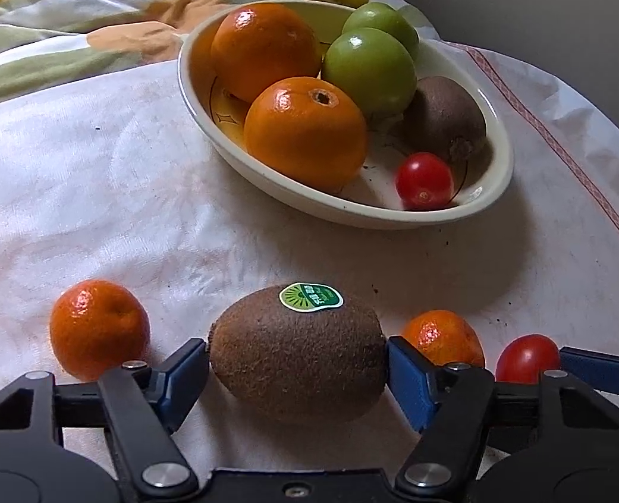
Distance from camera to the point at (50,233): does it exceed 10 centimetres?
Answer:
yes
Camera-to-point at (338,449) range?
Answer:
approximately 16.1 centimetres
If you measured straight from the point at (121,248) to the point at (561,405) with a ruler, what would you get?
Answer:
approximately 17.6 centimetres
